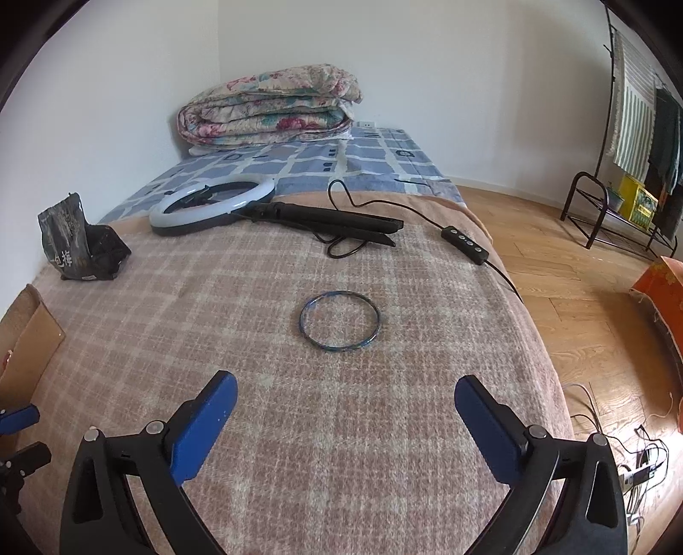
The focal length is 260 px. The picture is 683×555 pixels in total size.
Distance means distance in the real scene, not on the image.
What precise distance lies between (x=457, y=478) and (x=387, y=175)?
0.561 m

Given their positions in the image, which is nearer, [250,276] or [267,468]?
[267,468]

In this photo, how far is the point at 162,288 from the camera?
10.35 inches

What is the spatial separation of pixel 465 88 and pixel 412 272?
4.709 feet

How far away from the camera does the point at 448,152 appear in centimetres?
126.8

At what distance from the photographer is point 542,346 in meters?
0.207

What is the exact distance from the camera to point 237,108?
30.33 inches

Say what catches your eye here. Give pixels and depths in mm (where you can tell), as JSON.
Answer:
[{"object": "blue bangle", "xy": [340, 321]}, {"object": "ring light", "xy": [214, 205]}, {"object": "folded quilt", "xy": [269, 107], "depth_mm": 778}]

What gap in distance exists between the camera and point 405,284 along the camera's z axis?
26.0cm

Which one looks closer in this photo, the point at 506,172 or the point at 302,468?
the point at 302,468

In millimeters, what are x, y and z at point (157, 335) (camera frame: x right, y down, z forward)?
(-185, 39, 213)

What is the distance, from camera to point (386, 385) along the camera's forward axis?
7.14 inches

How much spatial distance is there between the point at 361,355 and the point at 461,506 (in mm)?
137

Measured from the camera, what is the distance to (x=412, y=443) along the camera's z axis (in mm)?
149

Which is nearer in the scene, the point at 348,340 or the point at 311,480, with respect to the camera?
the point at 311,480

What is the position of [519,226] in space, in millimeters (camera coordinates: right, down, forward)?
(889, -356, 1075)

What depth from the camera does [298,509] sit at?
11.9 cm

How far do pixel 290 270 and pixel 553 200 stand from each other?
6.431ft
